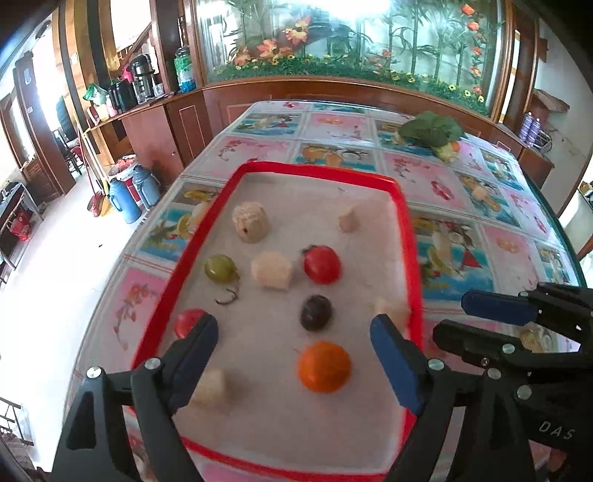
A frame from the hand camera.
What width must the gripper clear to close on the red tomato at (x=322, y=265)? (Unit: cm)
Approximately 3.1 cm.
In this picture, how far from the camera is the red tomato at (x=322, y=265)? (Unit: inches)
I'd say 7.1 in.
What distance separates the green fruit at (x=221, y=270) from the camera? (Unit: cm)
The depth is 18.2 cm.
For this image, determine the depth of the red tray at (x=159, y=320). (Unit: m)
The red tray at (x=159, y=320) sits about 0.156 m away.
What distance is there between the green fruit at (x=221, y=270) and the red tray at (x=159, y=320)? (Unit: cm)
Around 6.8 cm, point to point.
